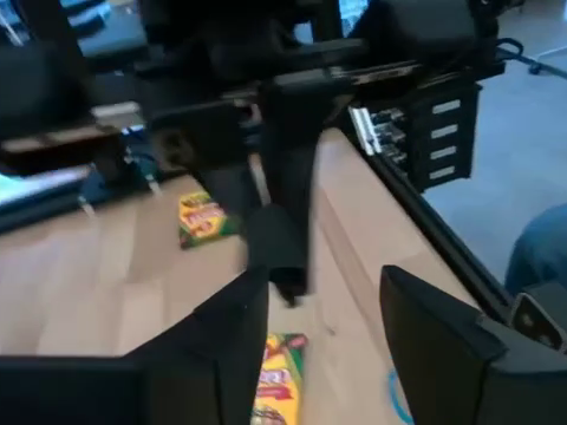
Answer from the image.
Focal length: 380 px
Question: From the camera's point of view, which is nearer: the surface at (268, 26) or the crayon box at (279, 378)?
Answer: The surface at (268, 26).

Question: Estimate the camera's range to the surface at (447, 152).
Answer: 67.4 cm.

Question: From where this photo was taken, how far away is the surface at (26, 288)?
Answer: 48.5 cm.

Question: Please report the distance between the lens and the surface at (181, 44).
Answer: 12.8 cm.

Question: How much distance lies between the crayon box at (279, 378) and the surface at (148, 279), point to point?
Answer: 21.7 cm.

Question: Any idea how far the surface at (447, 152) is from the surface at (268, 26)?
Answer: 61.9 cm.

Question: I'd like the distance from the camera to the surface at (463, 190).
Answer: 160.6 cm.

